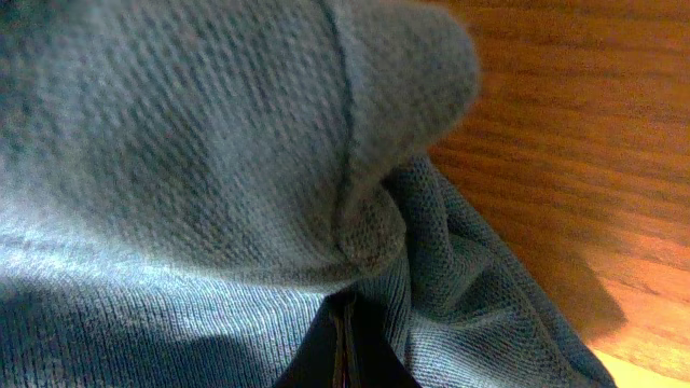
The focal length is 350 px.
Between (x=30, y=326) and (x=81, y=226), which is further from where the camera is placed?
(x=30, y=326)

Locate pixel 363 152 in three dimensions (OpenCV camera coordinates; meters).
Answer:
(0.004, -0.008, 0.067)

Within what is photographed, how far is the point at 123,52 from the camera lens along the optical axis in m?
0.057

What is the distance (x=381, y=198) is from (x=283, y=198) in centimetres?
2.2

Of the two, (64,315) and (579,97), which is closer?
(579,97)

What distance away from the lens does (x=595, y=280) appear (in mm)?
78

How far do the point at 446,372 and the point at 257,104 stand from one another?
0.275ft

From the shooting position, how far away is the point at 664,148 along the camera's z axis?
64mm

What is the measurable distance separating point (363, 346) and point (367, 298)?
0.86 inches

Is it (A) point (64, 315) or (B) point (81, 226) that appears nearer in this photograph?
(B) point (81, 226)

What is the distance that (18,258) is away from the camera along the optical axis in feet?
0.287

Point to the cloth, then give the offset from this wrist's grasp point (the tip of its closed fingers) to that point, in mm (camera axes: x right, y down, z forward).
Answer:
(217, 162), offset (-23, -40, -31)

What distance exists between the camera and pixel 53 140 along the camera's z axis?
6.1 cm

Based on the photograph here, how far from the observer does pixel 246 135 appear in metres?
0.063

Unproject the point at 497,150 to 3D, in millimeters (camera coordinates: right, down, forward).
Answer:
(34, -9, 75)

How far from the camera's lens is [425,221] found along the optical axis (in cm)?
8.0

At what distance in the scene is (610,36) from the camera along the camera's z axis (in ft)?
0.200

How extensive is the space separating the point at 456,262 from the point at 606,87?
45mm
